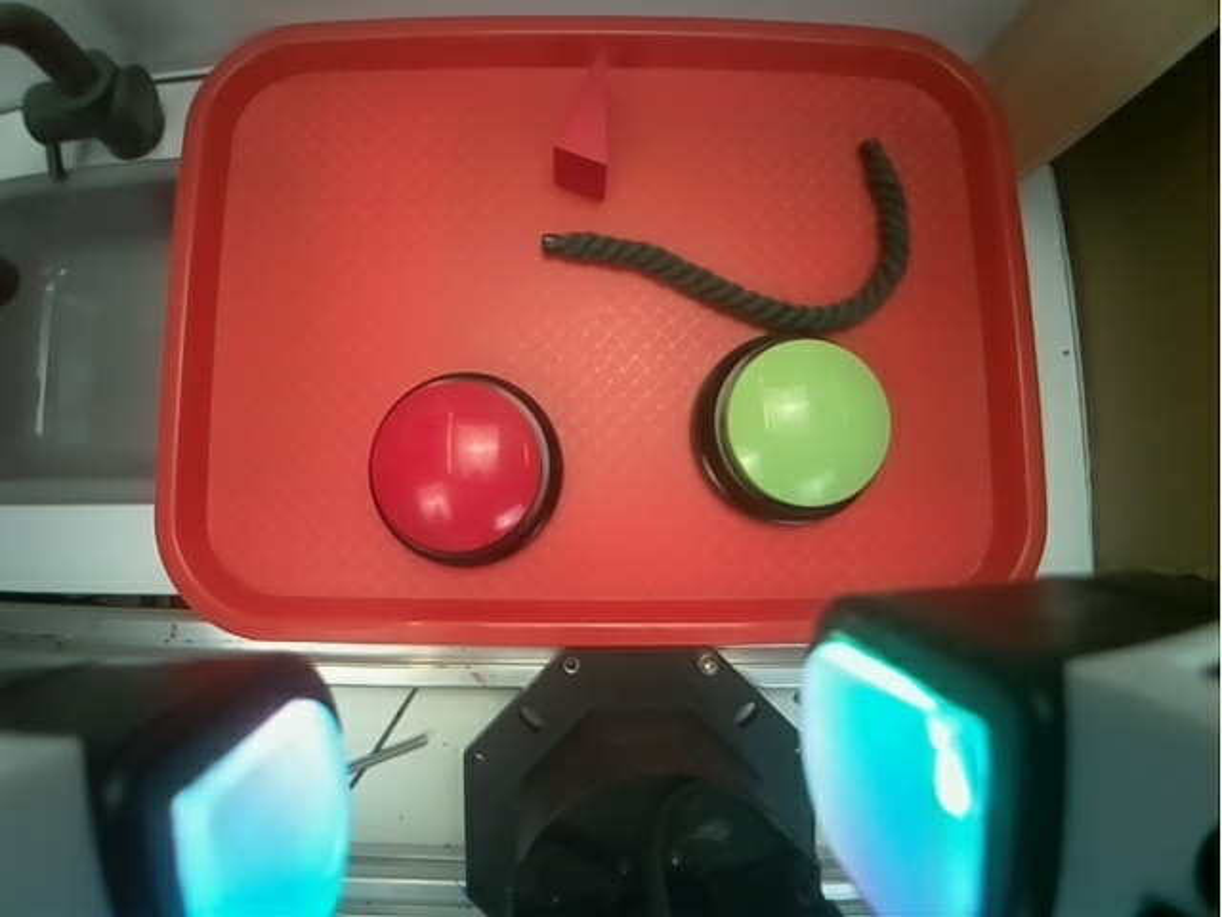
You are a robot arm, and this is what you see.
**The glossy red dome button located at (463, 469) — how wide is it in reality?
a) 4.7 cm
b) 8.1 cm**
b) 8.1 cm

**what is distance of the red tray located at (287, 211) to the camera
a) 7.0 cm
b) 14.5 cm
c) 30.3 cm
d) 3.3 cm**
c) 30.3 cm

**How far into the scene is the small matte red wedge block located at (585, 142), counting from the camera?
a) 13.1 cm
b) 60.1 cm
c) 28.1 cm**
c) 28.1 cm

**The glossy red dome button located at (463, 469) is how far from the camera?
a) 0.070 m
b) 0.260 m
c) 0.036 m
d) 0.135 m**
b) 0.260 m

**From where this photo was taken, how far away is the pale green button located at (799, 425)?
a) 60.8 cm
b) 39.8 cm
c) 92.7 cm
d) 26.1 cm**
d) 26.1 cm

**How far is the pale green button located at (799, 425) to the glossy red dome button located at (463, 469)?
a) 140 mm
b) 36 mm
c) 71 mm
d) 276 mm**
a) 140 mm

